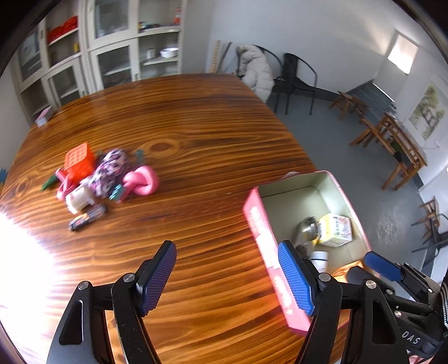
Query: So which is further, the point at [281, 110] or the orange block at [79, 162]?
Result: The point at [281, 110] is further away.
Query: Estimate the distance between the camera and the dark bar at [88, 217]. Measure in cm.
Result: I'd say 21.7 cm.
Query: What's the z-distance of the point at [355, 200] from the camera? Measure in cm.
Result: Maybe 137.6 cm.
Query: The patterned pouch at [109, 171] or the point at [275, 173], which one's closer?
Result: The patterned pouch at [109, 171], I think.
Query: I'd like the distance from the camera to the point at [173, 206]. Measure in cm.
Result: Somewhere near 26.6 cm.
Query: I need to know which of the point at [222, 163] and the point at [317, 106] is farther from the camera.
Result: That would be the point at [317, 106].
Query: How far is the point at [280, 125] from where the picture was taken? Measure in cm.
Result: 44.0 cm, roughly.
